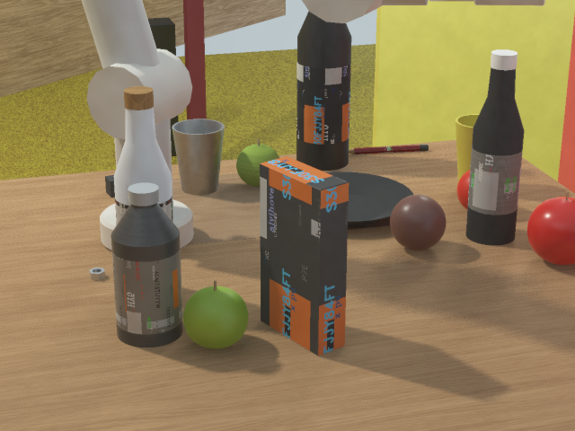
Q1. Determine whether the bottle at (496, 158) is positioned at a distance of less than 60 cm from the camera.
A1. no

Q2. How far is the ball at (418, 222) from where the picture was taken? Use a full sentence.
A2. The camera sees the ball at (418, 222) at a depth of 130 cm.

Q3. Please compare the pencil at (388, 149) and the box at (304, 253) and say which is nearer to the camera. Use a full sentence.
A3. Comparing the pencil at (388, 149) with the box at (304, 253), the nearer to the camera is the box.

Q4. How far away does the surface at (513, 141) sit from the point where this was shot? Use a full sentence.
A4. The scene depth at the surface at (513, 141) is 131 cm.

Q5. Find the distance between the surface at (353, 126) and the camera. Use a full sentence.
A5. The distance from the camera to the surface at (353, 126) is 480 cm.

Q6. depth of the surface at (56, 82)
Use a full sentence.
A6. The camera is separated from the surface at (56, 82) by 544 cm.

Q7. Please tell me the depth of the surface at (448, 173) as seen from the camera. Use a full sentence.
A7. From the viewpoint of this photo, the surface at (448, 173) is 159 cm away.

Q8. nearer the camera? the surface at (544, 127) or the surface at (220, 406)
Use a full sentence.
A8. The surface at (544, 127) and the surface at (220, 406) differ in depth, and the closer of them is the surface at (220, 406).

